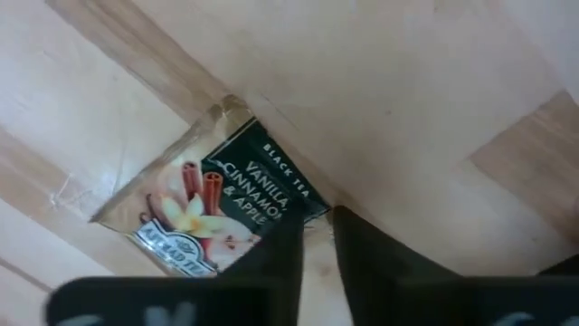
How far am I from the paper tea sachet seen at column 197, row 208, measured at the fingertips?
The gap between the jaw tips and the paper tea sachet seen at column 197, row 208 is about 4.7 cm.
